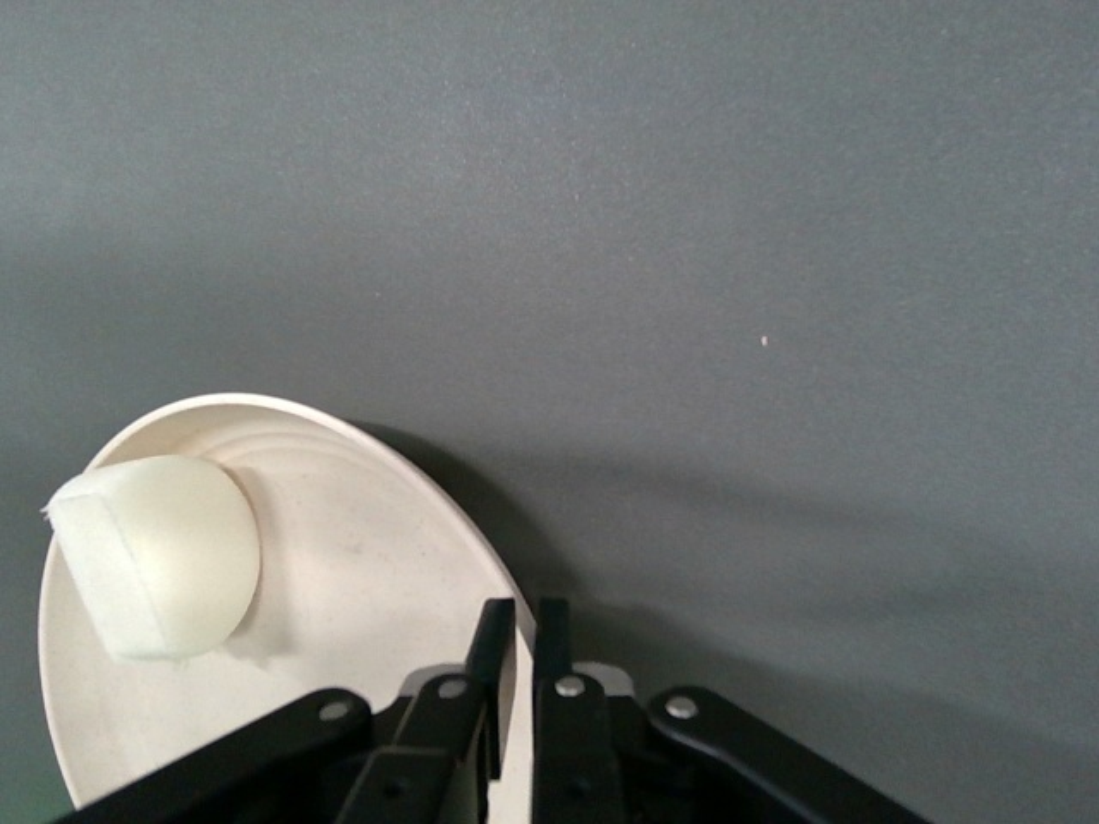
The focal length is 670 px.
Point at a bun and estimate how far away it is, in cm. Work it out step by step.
Position in the image: (163, 553)
Endpoints: (126, 462), (208, 651)
Apparent span = sqrt((208 - 126)^2 + (651 - 462)^2) = 206 px
Physical span: about 6.0 cm
Distance = focal length * physical span / apparent span = 670 * 6.0 / 206 = 19.5 cm
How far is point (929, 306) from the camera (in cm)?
15.1
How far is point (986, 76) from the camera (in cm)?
14.2
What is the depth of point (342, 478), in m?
0.19
